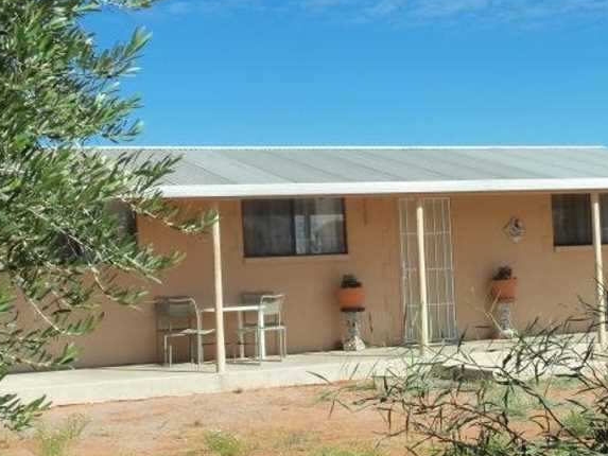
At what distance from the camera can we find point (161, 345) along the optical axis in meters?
14.1

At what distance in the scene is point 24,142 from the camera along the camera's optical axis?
2.64 metres

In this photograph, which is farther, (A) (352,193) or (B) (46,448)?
(A) (352,193)

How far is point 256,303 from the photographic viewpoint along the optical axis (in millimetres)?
14273

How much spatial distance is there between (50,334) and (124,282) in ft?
33.7

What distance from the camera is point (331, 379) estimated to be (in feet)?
42.7

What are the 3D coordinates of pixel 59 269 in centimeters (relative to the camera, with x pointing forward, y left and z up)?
(324, 76, -13)

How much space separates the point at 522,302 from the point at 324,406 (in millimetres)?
5917

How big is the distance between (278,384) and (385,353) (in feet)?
5.84

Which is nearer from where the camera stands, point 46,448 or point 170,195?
point 46,448

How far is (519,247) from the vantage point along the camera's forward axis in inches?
639

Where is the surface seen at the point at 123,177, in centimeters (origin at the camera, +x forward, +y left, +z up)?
(341, 59, 16)

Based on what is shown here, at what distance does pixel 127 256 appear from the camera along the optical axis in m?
3.28

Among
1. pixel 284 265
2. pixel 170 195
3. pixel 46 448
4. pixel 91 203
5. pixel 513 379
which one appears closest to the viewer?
pixel 91 203

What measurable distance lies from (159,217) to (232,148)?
13.3 meters

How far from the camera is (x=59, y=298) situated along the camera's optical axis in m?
3.33

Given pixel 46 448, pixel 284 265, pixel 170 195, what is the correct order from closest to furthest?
pixel 46 448 < pixel 170 195 < pixel 284 265

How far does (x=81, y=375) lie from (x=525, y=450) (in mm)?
8181

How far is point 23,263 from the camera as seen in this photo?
3.11m

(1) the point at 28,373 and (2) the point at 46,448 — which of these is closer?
(2) the point at 46,448

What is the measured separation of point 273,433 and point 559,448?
423 centimetres

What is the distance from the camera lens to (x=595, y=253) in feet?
47.8

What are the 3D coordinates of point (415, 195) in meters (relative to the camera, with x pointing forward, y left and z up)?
(15.09, -1.64, 0.48)
